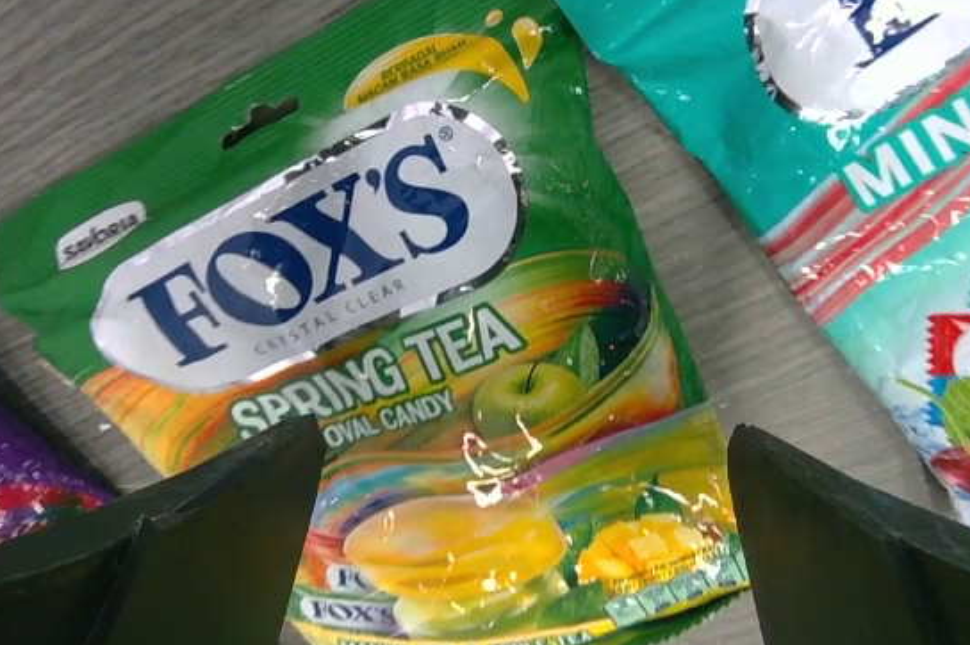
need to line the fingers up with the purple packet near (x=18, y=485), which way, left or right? left
